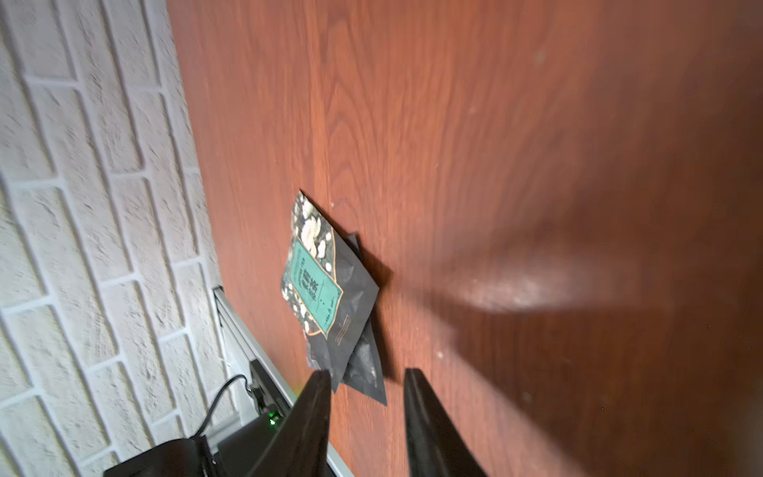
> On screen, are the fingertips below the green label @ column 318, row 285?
Yes.
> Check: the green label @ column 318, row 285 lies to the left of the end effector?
Yes.
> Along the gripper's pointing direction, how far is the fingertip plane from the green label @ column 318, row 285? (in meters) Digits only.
0.064
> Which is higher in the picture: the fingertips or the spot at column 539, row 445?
The fingertips.
